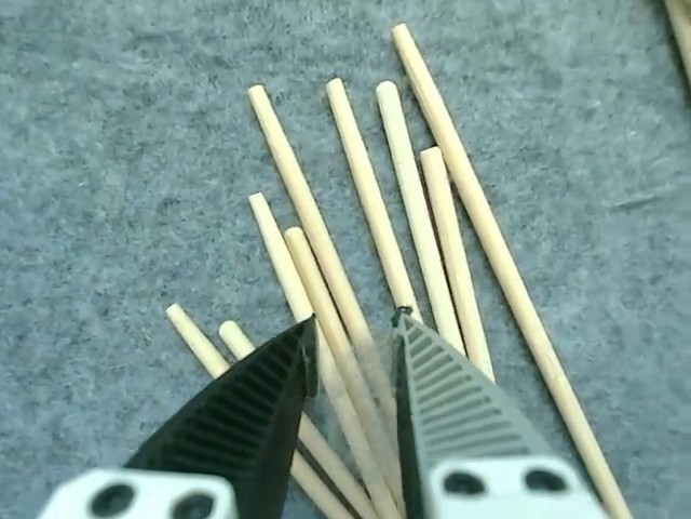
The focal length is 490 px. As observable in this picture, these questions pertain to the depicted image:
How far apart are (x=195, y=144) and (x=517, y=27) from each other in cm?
9.0

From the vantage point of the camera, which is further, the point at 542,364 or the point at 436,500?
the point at 542,364

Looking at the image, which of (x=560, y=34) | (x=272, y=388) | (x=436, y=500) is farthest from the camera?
(x=560, y=34)

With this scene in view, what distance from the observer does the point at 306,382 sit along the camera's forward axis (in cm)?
12.2

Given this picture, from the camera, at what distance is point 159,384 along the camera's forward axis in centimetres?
14.4

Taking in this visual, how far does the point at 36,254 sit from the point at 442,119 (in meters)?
0.120

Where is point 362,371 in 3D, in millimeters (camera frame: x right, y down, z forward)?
(5, 31, 139)

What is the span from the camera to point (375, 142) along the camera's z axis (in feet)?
0.430

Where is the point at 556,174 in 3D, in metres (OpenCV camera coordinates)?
(0.056, -0.023, 0.129)

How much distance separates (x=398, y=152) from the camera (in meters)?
0.129

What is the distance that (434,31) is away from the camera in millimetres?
126

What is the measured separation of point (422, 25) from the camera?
4.98 inches

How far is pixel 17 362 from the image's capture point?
0.477 ft

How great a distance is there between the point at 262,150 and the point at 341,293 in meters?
0.045

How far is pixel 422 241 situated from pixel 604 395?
0.219 feet

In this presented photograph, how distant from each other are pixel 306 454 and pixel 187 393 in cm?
4.0

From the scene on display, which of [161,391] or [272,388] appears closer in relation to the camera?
[272,388]

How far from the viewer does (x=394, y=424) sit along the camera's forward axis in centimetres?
14.1

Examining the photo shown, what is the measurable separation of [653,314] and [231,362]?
118mm

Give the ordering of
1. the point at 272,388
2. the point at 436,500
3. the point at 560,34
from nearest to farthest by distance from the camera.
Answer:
the point at 436,500
the point at 272,388
the point at 560,34

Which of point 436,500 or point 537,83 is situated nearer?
point 436,500

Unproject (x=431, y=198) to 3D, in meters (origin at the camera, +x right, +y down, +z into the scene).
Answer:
(0.023, -0.017, 0.131)

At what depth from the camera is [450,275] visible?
0.437ft
